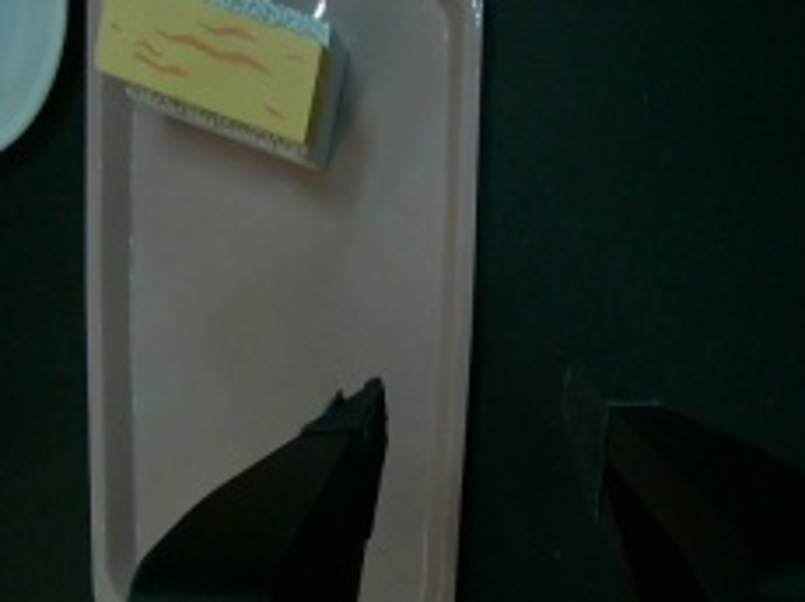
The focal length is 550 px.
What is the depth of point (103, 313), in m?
0.231
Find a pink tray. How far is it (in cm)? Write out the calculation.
Position in the image: (250, 309)
Opposite edges: (89, 282), (470, 296)
Span in pixels = √((470 - 89)² + (296 - 282)²) = 381 px
True span ≈ 16.1 cm
Depth = focal length · true span / span in pixels = 550 · 16.1 / 381 = 23.2 cm
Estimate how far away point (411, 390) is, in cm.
23.1
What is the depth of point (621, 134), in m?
0.230
